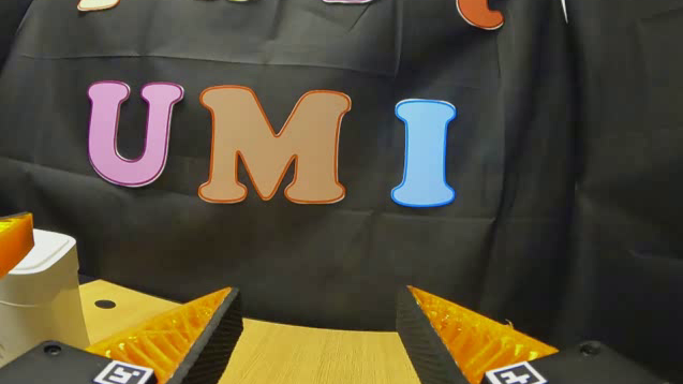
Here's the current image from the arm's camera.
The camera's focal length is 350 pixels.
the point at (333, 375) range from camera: 565 mm
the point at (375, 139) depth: 781 mm
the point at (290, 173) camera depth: 780 mm
